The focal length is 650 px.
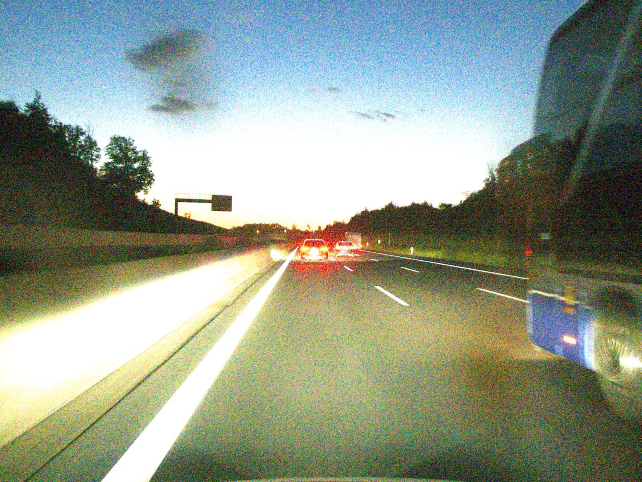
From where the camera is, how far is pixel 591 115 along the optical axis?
6.35 m

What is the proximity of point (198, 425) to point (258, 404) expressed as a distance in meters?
0.63

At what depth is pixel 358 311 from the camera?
14.1 m

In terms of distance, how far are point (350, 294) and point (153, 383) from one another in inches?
475

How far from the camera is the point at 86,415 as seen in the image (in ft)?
18.8

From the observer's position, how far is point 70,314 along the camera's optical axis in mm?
6631

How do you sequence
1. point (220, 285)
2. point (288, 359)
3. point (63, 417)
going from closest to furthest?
point (63, 417)
point (288, 359)
point (220, 285)

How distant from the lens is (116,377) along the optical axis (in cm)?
733

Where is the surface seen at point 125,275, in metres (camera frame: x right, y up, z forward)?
(-2.67, -0.46, 8.86)

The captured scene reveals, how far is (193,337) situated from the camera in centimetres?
1035

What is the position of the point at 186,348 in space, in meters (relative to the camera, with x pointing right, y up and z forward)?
(-1.92, -1.45, 9.22)

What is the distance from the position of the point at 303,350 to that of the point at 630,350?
471 centimetres

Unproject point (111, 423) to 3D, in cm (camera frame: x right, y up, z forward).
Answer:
(-173, -144, 537)

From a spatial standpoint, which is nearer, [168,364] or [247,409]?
[247,409]

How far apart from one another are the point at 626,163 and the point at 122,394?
5206mm

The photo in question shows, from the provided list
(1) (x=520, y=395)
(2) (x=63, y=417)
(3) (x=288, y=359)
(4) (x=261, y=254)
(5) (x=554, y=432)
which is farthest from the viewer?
(4) (x=261, y=254)

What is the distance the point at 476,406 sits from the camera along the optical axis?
6094 mm

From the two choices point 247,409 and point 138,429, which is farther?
point 247,409

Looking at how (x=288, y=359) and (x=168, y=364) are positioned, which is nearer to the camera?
(x=168, y=364)

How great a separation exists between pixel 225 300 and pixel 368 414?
37.2 ft

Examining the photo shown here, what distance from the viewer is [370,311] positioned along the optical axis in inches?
563

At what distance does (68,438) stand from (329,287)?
1642 centimetres

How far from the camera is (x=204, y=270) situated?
51.6 ft
